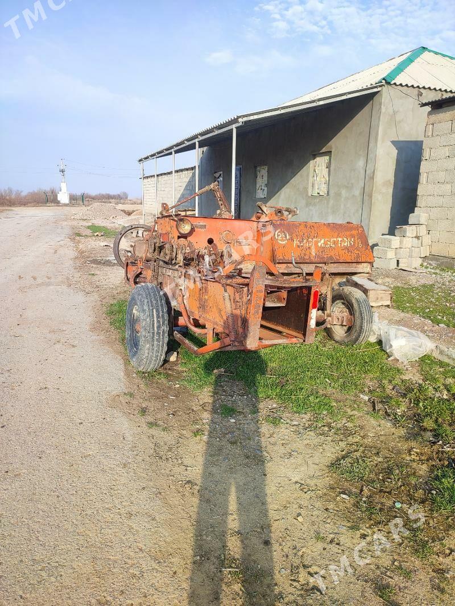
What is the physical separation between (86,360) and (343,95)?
8497 mm

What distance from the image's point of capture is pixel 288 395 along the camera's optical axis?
4090mm

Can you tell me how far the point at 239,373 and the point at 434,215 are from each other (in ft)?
24.5

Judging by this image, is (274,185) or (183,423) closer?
(183,423)

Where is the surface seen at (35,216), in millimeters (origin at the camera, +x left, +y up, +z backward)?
(14373, 6452, -32000)

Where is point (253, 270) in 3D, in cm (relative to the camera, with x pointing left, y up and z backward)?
(-21, 27, -349)

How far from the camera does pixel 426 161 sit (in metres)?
9.73

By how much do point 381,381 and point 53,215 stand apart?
112ft

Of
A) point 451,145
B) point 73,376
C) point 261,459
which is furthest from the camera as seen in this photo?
point 451,145

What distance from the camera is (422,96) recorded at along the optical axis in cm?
1088

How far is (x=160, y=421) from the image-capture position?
11.9 ft

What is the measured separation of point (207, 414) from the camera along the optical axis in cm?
377

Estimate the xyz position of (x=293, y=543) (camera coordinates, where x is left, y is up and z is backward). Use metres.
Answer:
(-0.36, -1.34, -2.37)

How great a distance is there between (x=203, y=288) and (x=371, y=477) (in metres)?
2.14

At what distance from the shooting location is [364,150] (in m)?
11.1

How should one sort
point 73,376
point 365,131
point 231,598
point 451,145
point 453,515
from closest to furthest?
point 231,598 < point 453,515 < point 73,376 < point 451,145 < point 365,131

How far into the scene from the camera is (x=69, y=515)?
99.3 inches

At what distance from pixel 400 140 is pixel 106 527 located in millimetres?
11173

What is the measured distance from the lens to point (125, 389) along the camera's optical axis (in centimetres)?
423

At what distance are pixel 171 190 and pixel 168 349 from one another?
771 inches

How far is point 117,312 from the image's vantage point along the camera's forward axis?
6969 mm

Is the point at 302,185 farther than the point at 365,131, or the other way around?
the point at 302,185

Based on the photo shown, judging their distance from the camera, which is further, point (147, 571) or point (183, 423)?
point (183, 423)
